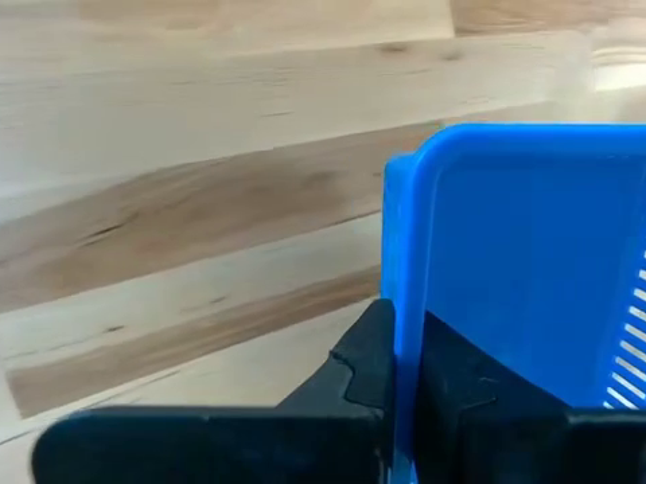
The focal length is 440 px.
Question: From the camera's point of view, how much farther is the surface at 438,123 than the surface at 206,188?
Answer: 41 millimetres

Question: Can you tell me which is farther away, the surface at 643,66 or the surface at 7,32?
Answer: The surface at 643,66

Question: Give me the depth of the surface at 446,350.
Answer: 75 millimetres

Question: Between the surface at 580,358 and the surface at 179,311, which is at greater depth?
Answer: The surface at 179,311

